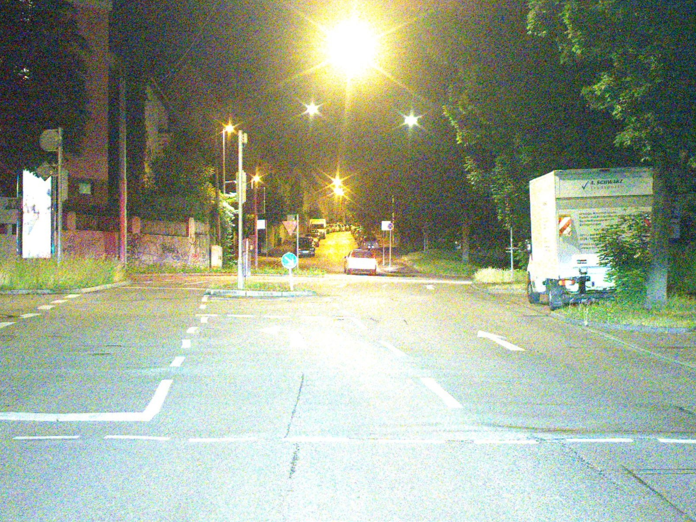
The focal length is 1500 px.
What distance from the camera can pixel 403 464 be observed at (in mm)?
10520

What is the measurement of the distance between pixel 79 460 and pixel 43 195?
47.9 metres

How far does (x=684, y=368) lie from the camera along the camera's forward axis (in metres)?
18.6

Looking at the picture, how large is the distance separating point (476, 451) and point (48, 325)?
15.5 meters

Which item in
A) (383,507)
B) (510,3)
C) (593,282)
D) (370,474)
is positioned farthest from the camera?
(510,3)

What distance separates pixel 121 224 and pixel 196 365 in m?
51.9

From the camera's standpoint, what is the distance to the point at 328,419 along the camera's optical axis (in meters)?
13.0

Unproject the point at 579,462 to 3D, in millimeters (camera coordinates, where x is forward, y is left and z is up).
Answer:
(10576, -1633, -1413)

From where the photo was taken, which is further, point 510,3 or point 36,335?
point 510,3

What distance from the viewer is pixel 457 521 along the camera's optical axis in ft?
27.2

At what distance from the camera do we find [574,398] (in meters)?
14.9

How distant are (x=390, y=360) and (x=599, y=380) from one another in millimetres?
3196

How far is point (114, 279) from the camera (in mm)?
42251

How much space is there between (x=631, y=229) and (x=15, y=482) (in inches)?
924

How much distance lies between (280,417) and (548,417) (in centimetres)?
238

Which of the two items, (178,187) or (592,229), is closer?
(592,229)

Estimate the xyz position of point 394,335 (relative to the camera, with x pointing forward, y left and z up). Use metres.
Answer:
(24.28, -0.76, -1.20)

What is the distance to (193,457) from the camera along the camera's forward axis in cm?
1067

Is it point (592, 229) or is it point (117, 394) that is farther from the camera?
point (592, 229)

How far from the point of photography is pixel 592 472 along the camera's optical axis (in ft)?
33.0

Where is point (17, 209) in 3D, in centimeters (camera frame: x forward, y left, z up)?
(6403, 1409, 218)

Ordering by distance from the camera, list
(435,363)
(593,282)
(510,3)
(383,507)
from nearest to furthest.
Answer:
(383,507), (435,363), (593,282), (510,3)

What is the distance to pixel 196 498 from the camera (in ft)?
29.7
